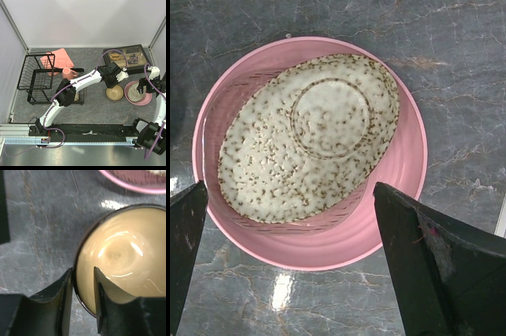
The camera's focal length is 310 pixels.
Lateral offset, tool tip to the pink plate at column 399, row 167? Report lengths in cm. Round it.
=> right by 10 cm
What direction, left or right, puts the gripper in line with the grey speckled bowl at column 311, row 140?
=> right
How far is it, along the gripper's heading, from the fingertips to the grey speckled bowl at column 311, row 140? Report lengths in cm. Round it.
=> 9 cm
